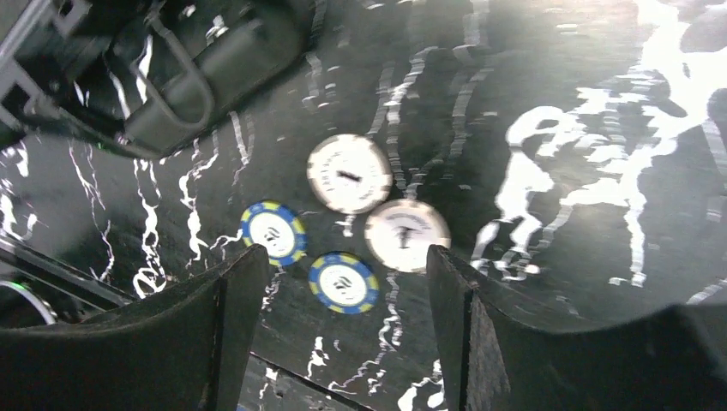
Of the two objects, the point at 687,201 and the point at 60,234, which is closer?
the point at 687,201

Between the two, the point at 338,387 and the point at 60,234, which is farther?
the point at 60,234

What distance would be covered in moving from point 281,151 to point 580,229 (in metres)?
0.143

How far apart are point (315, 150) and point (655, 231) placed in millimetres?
150

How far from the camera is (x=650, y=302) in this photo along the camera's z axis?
16.4cm

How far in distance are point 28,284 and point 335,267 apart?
27.6 centimetres

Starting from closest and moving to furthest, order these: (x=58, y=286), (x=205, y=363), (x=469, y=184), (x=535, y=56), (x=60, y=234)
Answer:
(x=205, y=363)
(x=535, y=56)
(x=469, y=184)
(x=60, y=234)
(x=58, y=286)

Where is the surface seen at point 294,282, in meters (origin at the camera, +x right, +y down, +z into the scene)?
(-0.042, 0.044, 0.223)

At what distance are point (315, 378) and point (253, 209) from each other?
0.129m

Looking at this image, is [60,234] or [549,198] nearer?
[549,198]

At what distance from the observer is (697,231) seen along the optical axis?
0.480ft

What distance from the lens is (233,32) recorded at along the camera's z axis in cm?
14.5

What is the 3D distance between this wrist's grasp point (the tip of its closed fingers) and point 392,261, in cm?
4.9

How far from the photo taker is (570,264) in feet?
0.549

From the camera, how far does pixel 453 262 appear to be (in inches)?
4.69

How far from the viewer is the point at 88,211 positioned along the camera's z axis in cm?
25.4

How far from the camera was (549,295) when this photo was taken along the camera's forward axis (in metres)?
0.177

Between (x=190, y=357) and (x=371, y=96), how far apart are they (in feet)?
0.402

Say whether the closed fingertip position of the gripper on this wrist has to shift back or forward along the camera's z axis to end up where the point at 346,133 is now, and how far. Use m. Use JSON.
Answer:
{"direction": "forward", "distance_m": 0.024}

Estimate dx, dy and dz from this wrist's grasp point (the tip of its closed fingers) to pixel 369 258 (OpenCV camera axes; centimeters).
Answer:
(1.1, 0.8, 4.9)

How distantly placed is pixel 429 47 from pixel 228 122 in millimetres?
107

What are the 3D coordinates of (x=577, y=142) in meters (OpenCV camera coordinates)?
(0.084, -0.026, 0.146)

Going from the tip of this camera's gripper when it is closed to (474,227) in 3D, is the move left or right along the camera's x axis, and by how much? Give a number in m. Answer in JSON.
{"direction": "right", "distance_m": 0.059}

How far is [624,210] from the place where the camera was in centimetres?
15.1

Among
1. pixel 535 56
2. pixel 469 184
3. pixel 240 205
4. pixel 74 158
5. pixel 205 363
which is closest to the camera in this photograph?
pixel 205 363

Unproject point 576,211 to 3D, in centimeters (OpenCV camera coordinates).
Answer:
(9.0, 0.1, 15.7)

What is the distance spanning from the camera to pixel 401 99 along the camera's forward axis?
0.523 feet
